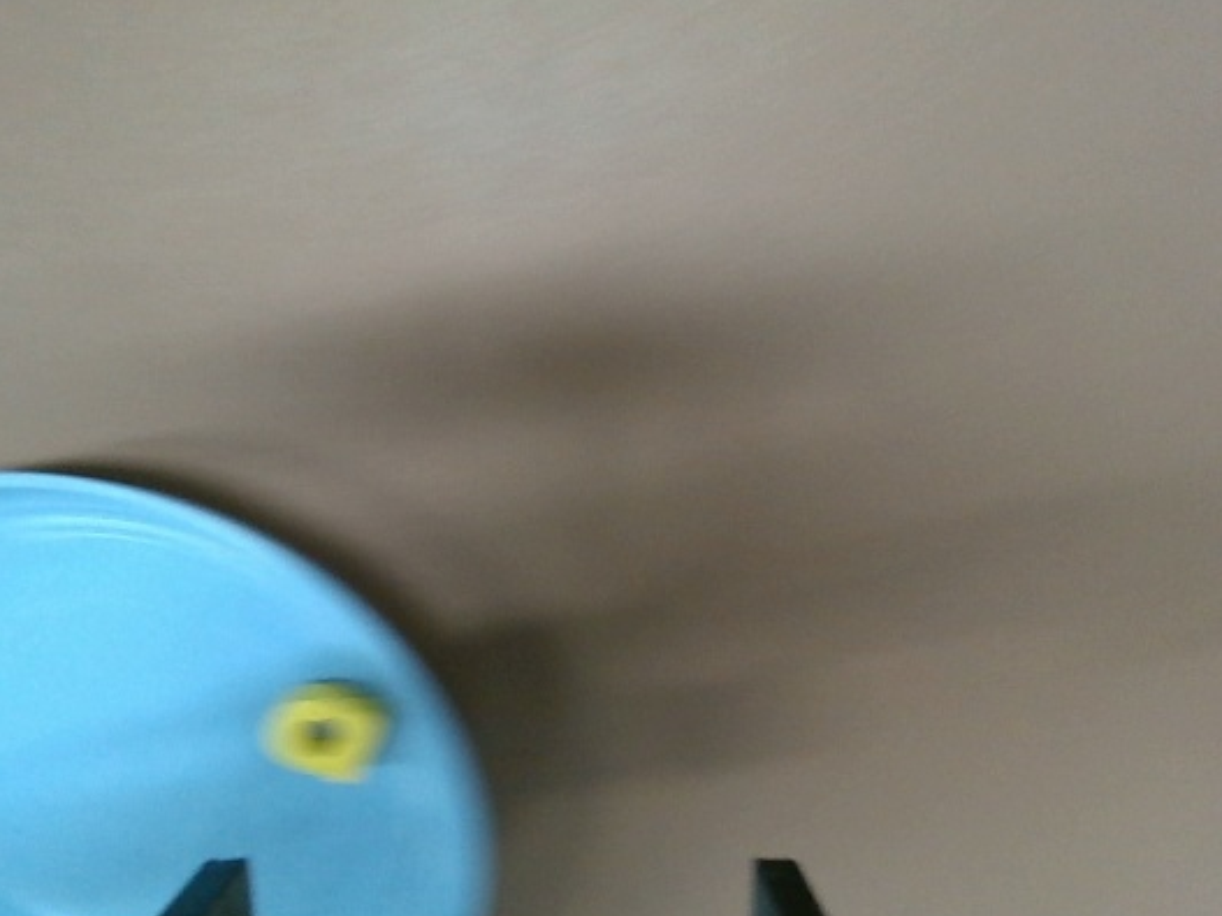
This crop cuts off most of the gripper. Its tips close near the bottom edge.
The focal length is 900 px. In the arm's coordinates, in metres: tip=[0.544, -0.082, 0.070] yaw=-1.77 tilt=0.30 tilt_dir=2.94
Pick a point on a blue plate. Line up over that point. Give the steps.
Blue plate: pixel (56, 666)
Going straight down, the gripper lands at: (521, 670)
Gap right in the picture ~ -0.118 m
Gap up in the picture ~ 0.007 m
Picture right, in the arm's axes = (cos(yaw), sin(yaw)) = (cos(-1.77), sin(-1.77)) = (-0.198, -0.980)
Picture up, in the arm's axes = (-sin(yaw), cos(yaw)) = (0.980, -0.198)
Move = gap right * picture right + gap up * picture up = -0.118 * (-0.198, -0.980) + 0.007 * (0.980, -0.198) = (0.030, 0.114) m
New position = tip + move = (0.544, -0.082) + (0.030, 0.114) = (0.574, 0.032) m
Distance to move = sqrt(0.030**2 + 0.114**2) = 0.118 m
Lined up already (within 0.02 m)? 0.118 >= 0.02, so no
